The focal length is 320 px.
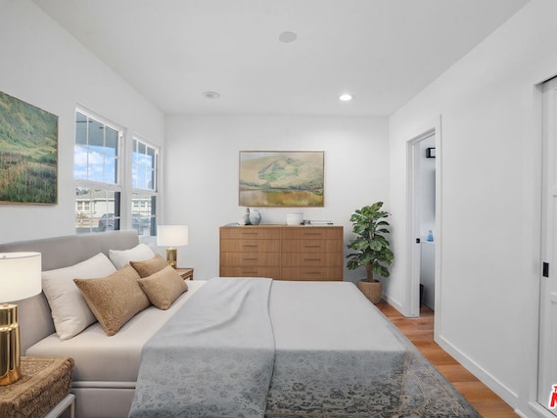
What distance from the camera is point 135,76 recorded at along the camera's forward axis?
10.9ft

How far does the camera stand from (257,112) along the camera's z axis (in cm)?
449

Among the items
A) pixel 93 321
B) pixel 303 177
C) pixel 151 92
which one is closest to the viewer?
pixel 93 321

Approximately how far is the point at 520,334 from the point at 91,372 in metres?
2.61

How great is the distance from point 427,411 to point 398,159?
342 cm

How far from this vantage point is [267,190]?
184 inches

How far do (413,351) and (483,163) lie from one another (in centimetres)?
162

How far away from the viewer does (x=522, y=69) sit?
2.07 meters

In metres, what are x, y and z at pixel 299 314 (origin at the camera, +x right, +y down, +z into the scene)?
(0.14, 0.72, 2.18)

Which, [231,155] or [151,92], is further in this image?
[231,155]

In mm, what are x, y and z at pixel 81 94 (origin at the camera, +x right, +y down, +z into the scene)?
(-1617, -942, 2669)

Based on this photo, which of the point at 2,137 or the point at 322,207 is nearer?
the point at 2,137

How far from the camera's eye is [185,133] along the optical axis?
4687 mm

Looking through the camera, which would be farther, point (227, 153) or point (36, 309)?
point (227, 153)

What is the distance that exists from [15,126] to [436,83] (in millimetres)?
3541

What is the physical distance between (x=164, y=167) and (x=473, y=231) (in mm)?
3910

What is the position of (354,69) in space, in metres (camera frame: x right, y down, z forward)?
(0.73, -1.33, 3.08)

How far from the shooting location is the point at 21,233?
205 cm

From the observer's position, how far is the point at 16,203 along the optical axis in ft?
6.54

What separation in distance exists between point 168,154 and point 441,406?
4.35 metres

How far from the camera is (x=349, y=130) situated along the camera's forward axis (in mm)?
4670

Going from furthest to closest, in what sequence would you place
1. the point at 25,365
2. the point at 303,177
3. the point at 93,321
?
the point at 303,177
the point at 93,321
the point at 25,365

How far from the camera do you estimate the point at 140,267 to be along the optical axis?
8.33 feet
